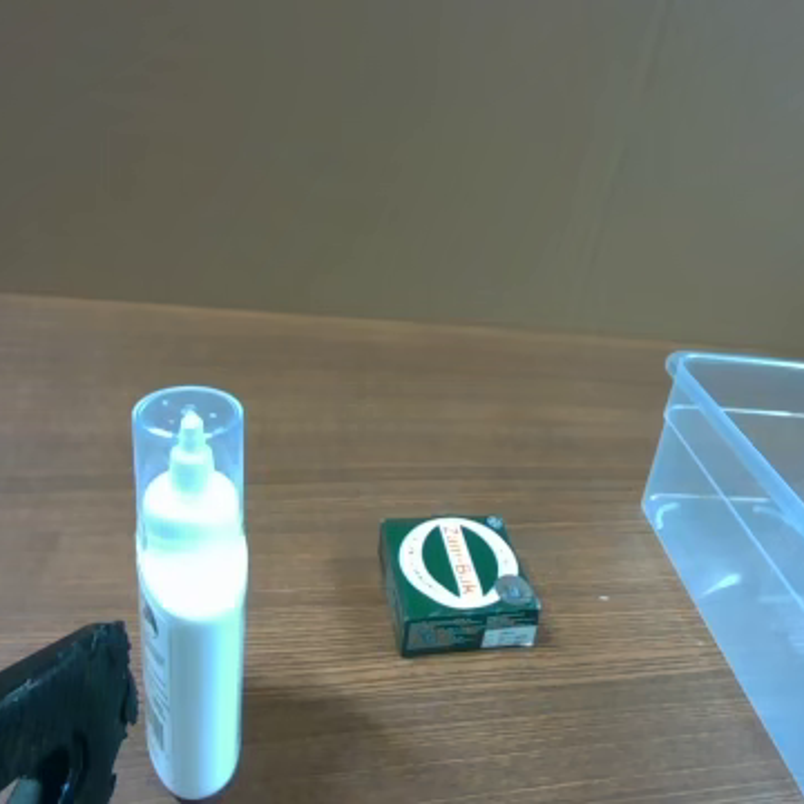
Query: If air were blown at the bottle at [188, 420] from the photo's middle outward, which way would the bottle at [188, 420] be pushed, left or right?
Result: left
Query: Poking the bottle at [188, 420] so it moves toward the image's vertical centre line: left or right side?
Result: left
